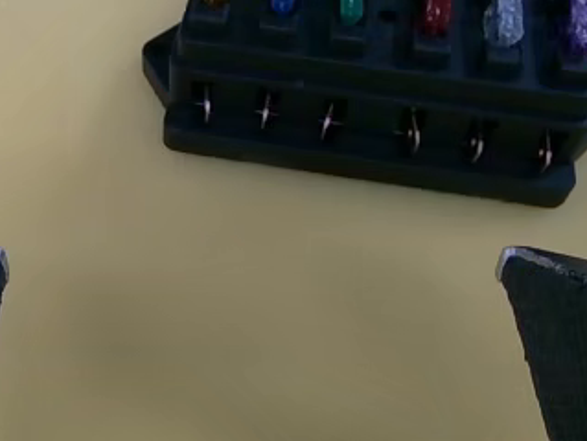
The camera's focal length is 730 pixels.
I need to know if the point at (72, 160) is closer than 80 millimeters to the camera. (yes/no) no
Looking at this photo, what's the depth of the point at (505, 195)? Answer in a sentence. I'd estimate 174 millimeters.
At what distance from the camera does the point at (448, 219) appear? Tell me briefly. Depth: 173 millimeters.
